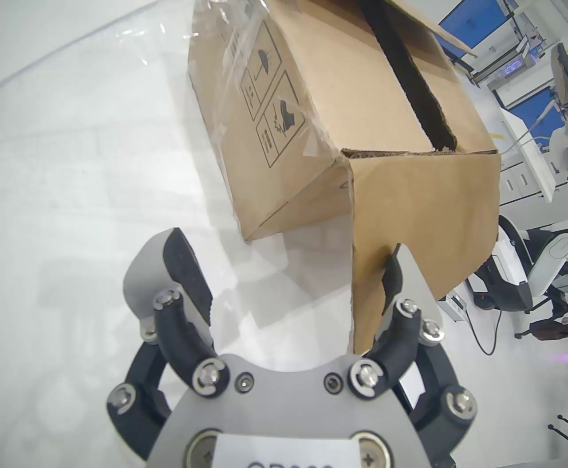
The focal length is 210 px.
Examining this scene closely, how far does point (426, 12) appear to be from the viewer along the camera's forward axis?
2.380 metres

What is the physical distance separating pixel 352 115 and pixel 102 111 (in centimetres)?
24.4

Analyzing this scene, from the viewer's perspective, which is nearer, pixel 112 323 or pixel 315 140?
pixel 315 140

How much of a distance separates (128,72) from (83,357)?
0.285m

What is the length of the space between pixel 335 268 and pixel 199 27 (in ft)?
1.015

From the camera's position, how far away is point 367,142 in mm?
112

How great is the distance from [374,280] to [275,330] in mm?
145

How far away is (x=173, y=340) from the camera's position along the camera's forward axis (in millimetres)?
69

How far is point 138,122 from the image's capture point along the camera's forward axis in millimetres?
213

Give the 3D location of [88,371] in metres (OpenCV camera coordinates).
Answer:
(-0.152, 0.104, 0.149)

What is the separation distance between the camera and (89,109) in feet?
0.636

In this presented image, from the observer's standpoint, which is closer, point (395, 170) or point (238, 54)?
point (395, 170)

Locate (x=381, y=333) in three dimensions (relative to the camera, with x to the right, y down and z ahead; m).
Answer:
(0.034, 0.037, 0.077)

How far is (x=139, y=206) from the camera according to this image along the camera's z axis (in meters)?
0.194

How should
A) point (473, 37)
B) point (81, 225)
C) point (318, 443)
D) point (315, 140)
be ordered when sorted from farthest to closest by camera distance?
1. point (473, 37)
2. point (81, 225)
3. point (315, 140)
4. point (318, 443)

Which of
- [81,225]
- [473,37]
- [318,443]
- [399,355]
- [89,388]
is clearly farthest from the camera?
[473,37]

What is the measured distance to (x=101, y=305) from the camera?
16.3 centimetres

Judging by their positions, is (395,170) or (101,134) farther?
(101,134)

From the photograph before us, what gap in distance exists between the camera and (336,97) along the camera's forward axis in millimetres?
114

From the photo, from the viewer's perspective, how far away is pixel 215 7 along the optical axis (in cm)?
16.5

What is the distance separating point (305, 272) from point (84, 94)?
302mm

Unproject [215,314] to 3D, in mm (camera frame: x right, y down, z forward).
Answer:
(-70, 78, 202)

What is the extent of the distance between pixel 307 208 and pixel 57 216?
0.687ft
